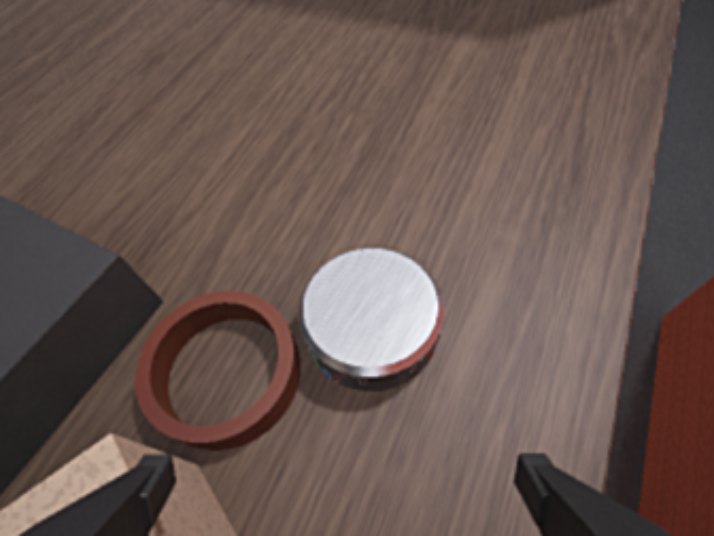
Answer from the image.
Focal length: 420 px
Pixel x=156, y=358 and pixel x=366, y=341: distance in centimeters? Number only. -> 12.8
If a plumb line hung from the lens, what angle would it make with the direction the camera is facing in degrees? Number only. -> 34
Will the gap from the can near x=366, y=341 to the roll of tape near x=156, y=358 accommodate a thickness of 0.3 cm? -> yes
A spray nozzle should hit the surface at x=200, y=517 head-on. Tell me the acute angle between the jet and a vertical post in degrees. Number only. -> 90
